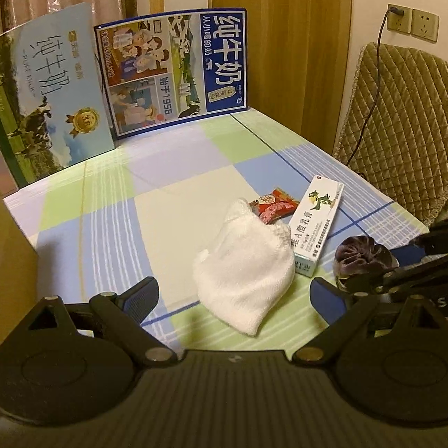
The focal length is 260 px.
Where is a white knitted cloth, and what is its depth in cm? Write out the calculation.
Pixel: (246, 270)
Edge pixels: (213, 313), (276, 222)
Span in the image = √((276 − 213)² + (313 − 222)²) = 111 px
Real span ≈ 8.8 cm
Depth = focal length × real span / span in the image = 260 × 8.8 / 111 = 20.6 cm
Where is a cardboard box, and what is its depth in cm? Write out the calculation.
Pixel: (311, 220)
Edge pixels: (291, 217), (328, 231)
Span in the image = √((328 − 291)² + (231 − 217)²) = 40 px
Real span ≈ 3.9 cm
Depth = focal length × real span / span in the image = 260 × 3.9 / 40 = 25.4 cm
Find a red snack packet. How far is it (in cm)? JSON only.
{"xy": [273, 206], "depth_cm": 27.4}
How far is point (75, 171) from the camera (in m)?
0.374
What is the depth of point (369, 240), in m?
0.206
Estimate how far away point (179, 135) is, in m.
0.443
